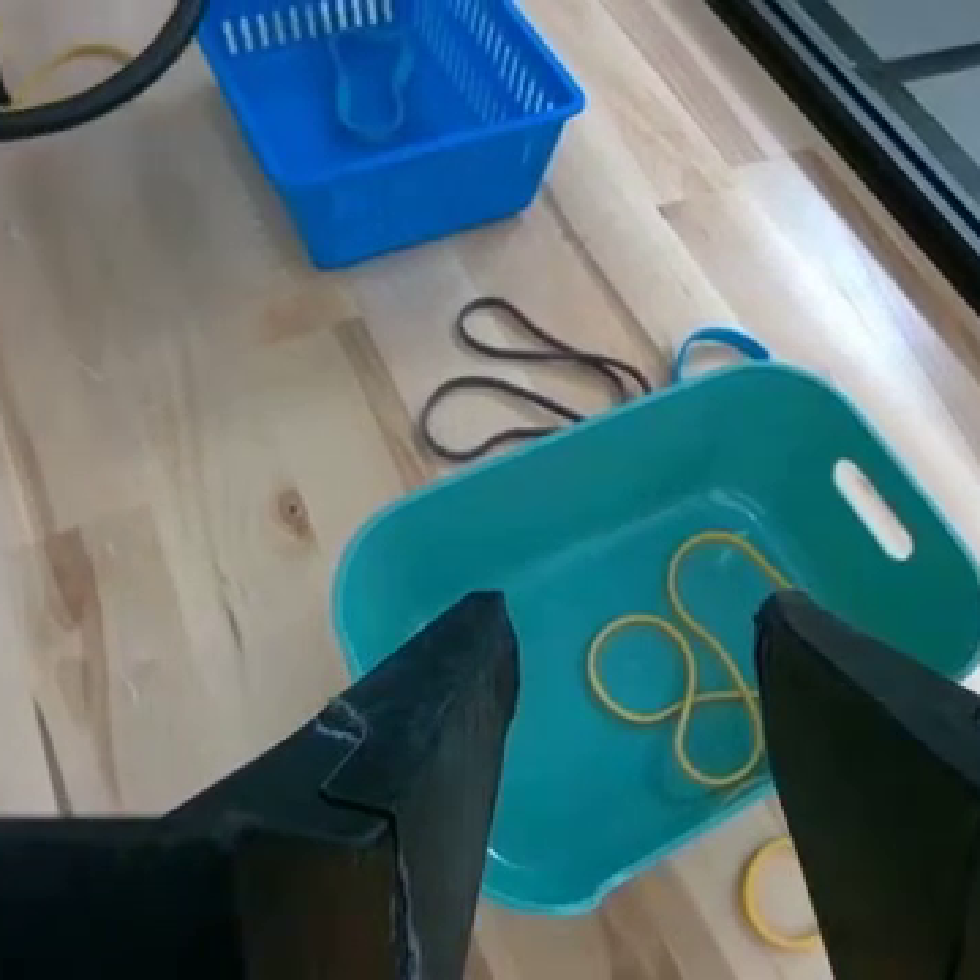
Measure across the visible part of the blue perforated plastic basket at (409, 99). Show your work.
Physical size ≈ 10.6 cm
Edge pixels: (243, 133), (559, 133)
Size in the image = 559 − 243 = 316 px
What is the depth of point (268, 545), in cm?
27.5
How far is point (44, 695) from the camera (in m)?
0.245
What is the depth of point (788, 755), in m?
0.094
